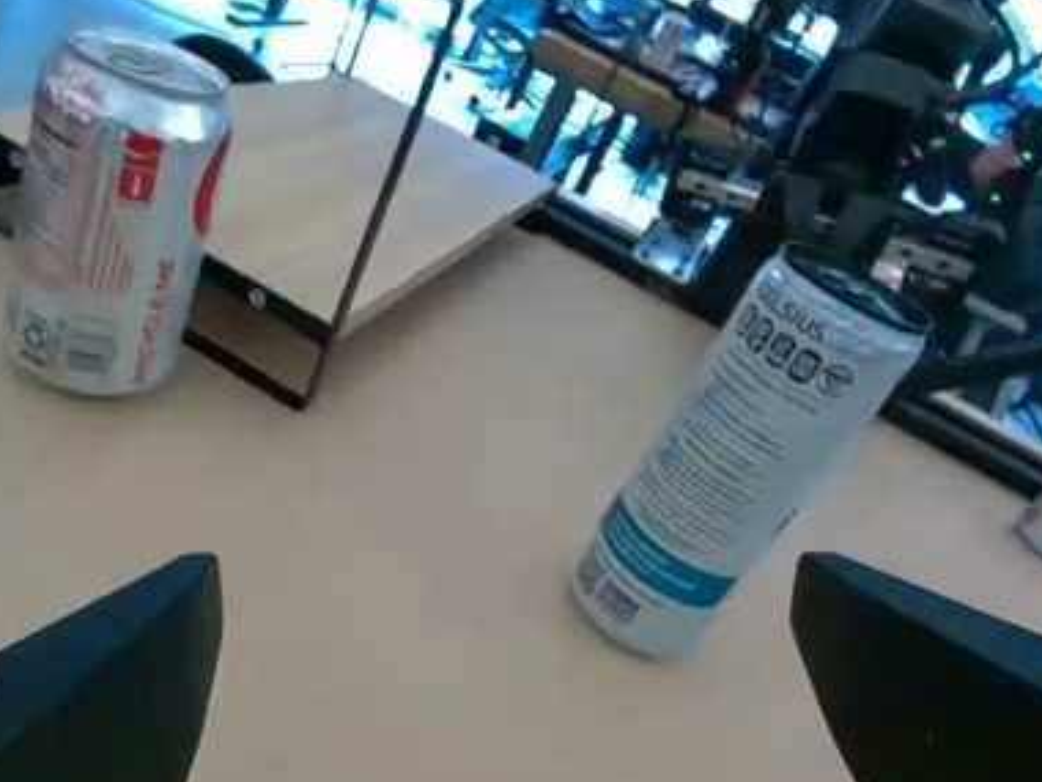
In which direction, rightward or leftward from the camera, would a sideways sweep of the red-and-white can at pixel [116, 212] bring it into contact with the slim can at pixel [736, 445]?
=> rightward
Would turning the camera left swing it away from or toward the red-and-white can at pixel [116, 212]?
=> toward
